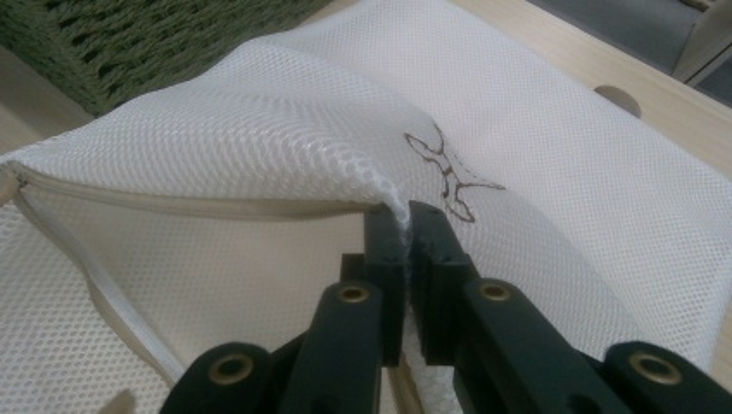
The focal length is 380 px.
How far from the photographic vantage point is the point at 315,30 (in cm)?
33.7

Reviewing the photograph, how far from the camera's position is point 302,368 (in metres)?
0.051

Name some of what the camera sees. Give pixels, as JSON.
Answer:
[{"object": "white mesh laundry bag", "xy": [553, 173]}]

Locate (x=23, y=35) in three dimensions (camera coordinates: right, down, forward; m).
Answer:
(-0.215, -0.108, 0.235)

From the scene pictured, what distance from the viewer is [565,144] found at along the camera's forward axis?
1.037ft

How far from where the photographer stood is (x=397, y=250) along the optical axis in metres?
0.080

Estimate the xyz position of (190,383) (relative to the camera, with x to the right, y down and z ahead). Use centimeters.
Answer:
(-2.3, 2.4, 5.0)

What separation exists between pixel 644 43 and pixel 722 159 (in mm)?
1642

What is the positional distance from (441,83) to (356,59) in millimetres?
77

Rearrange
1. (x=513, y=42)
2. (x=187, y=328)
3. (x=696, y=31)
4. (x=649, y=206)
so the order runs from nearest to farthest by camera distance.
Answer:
(x=187, y=328), (x=649, y=206), (x=513, y=42), (x=696, y=31)

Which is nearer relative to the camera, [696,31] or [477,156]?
[477,156]

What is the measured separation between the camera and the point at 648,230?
28.7 cm

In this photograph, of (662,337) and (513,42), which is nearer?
(662,337)

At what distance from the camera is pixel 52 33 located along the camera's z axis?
20.1 centimetres

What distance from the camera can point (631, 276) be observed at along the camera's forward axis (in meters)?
0.266

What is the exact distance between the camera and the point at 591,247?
274 mm

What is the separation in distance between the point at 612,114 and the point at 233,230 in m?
0.338

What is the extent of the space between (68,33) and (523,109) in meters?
0.326
